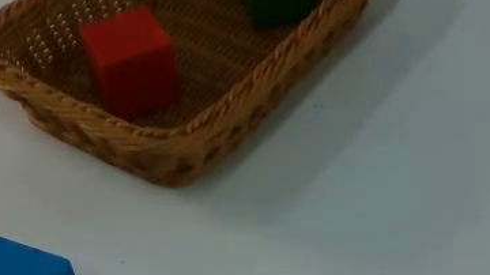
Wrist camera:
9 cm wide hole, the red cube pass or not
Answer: Yep
